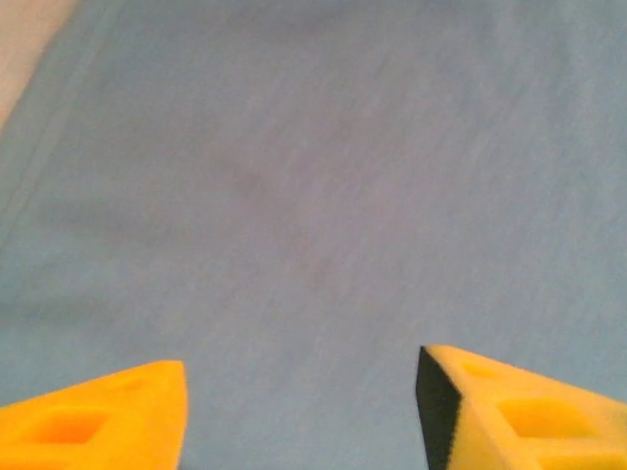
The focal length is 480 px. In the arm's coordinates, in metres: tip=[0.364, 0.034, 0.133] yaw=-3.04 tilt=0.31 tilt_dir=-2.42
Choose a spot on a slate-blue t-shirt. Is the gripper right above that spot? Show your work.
Slate-blue t-shirt: at (336, 146)
Spot straight below the gripper: (230, 204)
Error right in the picture ~ 0.049 m
Error up in the picture ~ 0.022 m
Picture right, in the arm's axes = (cos(yaw), sin(yaw)) = (cos(-3.04), sin(-3.04)) = (-0.995, -0.101)
Picture up, in the arm's axes = (-sin(yaw), cos(yaw)) = (0.101, -0.995)
Move = error right * picture right + error up * picture up = 0.049 * (-0.995, -0.101) + 0.022 * (0.101, -0.995) = (-0.047, -0.027) m
New position = tip + move = (0.364, 0.034) + (-0.047, -0.027) = (0.317, 0.007) m
Distance to move = sqrt((-0.047)**2 + (-0.027)**2) = 0.054 m
Lined up (within 0.02 m)? 0.054 >= 0.02, so no
